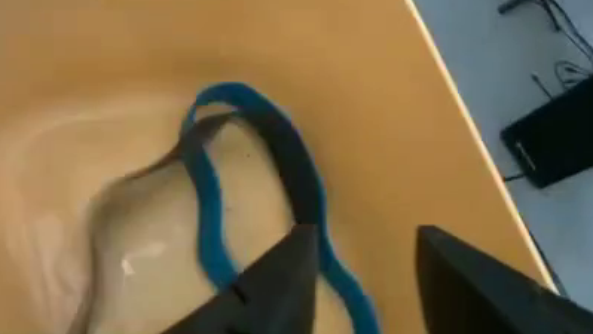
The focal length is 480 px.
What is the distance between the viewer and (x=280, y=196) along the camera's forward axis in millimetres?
199

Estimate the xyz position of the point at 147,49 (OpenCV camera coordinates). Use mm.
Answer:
(-50, -39, 163)

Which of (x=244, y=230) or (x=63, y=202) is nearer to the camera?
(x=63, y=202)

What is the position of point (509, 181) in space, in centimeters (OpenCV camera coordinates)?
(70.4, 4.9, 155.9)

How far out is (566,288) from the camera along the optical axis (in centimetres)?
148.8

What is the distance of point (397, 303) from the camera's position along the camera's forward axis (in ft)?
0.570

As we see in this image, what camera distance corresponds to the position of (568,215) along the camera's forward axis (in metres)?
1.632

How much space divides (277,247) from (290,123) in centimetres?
10.9

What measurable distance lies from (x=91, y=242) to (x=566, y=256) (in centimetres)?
170.8

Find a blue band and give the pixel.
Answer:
[208, 208]

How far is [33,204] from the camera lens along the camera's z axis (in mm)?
158

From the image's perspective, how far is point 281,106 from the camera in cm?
19.8

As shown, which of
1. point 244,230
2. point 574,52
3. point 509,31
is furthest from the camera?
point 574,52

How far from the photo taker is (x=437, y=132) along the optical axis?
0.155 metres

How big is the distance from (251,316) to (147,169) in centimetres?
12.5

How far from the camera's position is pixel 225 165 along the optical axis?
192 mm

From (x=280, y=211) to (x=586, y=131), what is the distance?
1.504m

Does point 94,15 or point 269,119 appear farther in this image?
point 269,119
